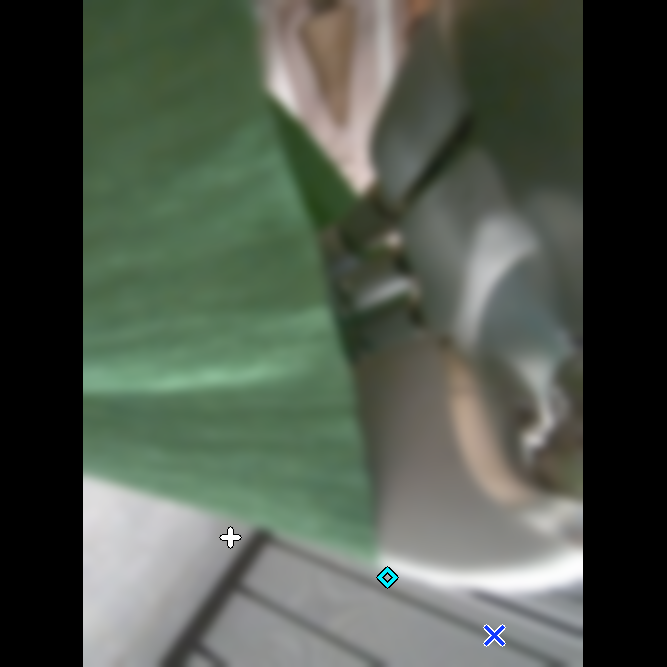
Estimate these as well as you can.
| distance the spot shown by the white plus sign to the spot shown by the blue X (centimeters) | 93.1 |
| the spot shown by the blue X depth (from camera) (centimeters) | 86.7 |
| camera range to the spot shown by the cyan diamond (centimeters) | 106.7 |
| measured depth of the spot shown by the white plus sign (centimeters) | 120.4 |
